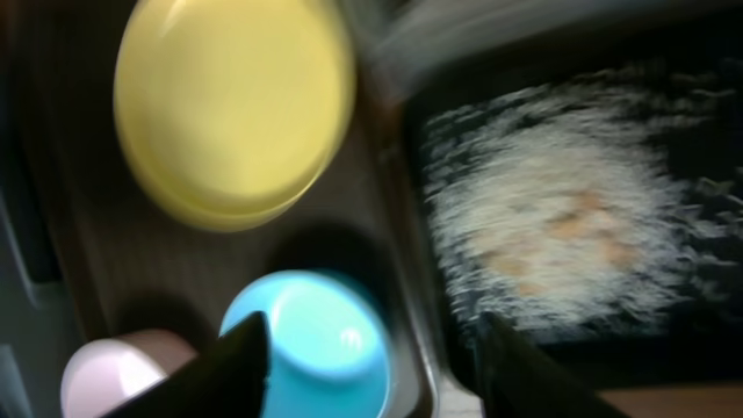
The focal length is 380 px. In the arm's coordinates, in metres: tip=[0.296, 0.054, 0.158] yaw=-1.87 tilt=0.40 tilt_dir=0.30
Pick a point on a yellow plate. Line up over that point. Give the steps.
Yellow plate: pixel (233, 85)
Going straight down, the gripper lands at: (427, 234)
Error right in the picture ≈ -0.146 m
Error up in the picture ≈ 0.107 m
Picture right, in the arm's axes = (cos(yaw), sin(yaw)) = (cos(-1.87), sin(-1.87)) = (-0.295, -0.956)
Picture up, in the arm's axes = (-sin(yaw), cos(yaw)) = (0.956, -0.295)
Move = error right · picture right + error up · picture up = -0.146 · (-0.295, -0.956) + 0.107 · (0.956, -0.295) = (0.145, 0.108) m
Target = tip + move = (0.296, 0.054) + (0.145, 0.108) = (0.441, 0.162) m
Distance to move = √(0.145² + 0.108²) = 0.181 m
Lined up to begin with (within 0.02 m)? 0.181 ≥ 0.02, so no
